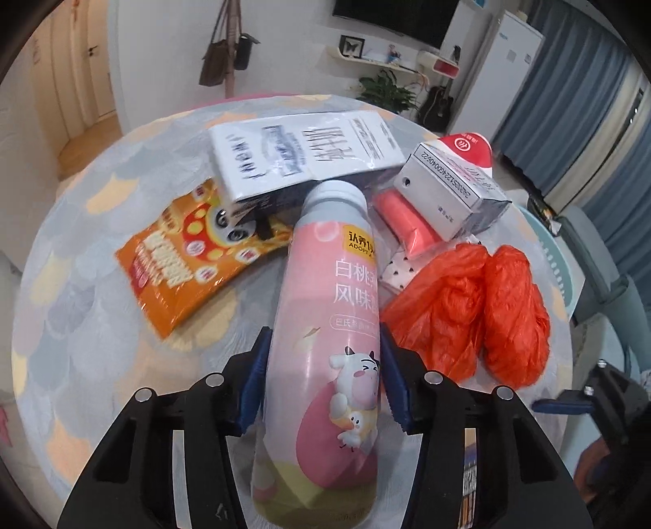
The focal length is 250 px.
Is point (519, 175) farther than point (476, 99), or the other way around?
point (519, 175)

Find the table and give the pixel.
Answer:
(102, 252)

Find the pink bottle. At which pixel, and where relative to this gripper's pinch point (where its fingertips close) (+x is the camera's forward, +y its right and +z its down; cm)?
(326, 326), offset (-3.9, 0.0, -1.4)

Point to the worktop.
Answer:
(102, 326)

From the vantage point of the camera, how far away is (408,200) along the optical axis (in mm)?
161

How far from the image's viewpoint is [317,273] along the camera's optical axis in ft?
0.341

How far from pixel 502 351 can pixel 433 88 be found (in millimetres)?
2645

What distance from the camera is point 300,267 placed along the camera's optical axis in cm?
10.8

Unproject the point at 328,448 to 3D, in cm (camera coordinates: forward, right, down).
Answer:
(6.8, 0.1, 5.9)

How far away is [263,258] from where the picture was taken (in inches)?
6.09

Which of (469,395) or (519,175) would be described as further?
(519,175)

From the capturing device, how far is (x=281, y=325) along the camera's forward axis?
0.321 ft

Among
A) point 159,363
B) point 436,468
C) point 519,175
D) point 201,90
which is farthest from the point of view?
point 519,175

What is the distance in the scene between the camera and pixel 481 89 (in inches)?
62.23

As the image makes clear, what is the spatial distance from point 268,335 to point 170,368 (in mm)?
65

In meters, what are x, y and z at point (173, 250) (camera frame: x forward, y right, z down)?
(0.133, -0.094, -0.012)

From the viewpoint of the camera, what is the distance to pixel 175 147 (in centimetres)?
19.6

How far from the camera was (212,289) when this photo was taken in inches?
4.98

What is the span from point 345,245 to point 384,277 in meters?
0.062

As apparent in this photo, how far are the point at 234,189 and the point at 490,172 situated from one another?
273 millimetres
